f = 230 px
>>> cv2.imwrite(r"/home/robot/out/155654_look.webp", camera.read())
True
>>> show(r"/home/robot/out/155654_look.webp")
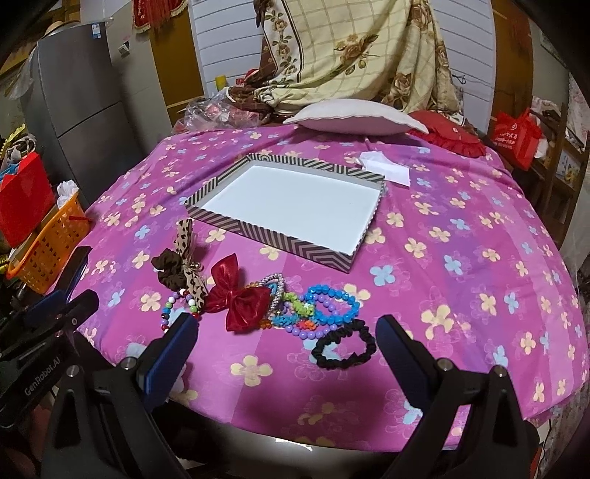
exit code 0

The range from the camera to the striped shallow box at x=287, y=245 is 32 cm.
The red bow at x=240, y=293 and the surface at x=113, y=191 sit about 71 cm from each other.
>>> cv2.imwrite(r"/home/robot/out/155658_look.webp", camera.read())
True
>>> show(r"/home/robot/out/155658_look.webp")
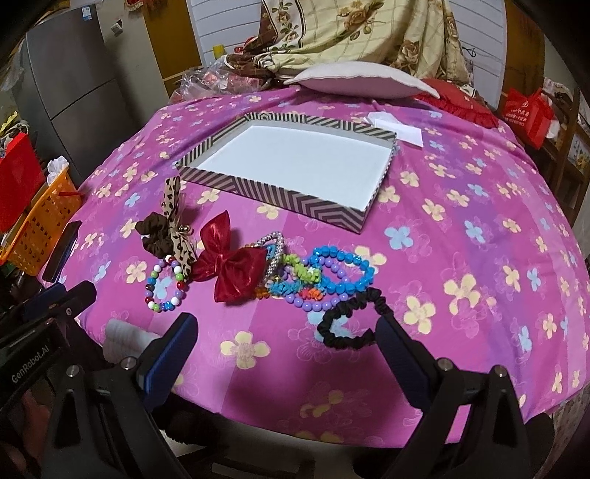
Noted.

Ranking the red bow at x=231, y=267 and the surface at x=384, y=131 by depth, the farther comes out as the surface at x=384, y=131.
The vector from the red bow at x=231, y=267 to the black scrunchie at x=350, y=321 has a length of 13 cm.
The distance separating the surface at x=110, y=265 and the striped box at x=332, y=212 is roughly 34 cm.
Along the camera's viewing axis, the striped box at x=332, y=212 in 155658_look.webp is 24 cm out.
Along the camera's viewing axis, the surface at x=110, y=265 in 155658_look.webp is 28 cm out.
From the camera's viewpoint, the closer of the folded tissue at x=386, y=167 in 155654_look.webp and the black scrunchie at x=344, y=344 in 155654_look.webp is the black scrunchie.
